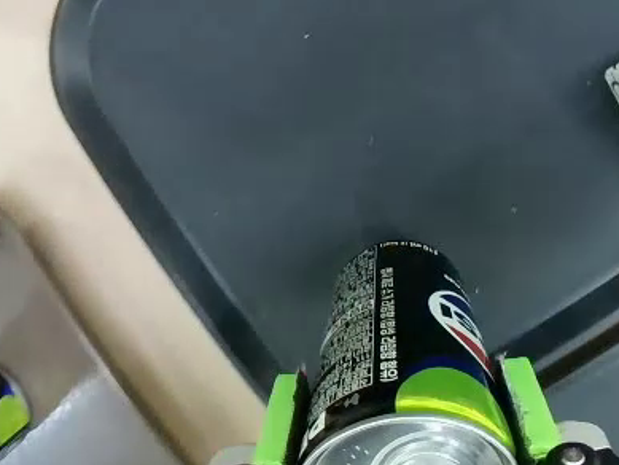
The can at <400, 367> or the surface at <88, 271>, which one's closer?
A. the can at <400, 367>
B. the surface at <88, 271>
A. the can at <400, 367>
From this vantage point, how far off is the surface at <5, 168>?
A. 10.7 inches
B. 6.8 inches
A. 10.7 inches
Identify whichever of the surface at <134, 433> and the surface at <228, 96> lies farther from the camera.
A. the surface at <228, 96>
B. the surface at <134, 433>
B. the surface at <134, 433>
The surface at <603, 290> — depth?
A. 18.2 inches
B. 9.2 inches
B. 9.2 inches
distance the can at <400, 367> and the surface at <147, 34>
A. 7.4 inches
B. 4.3 inches
A. 7.4 inches
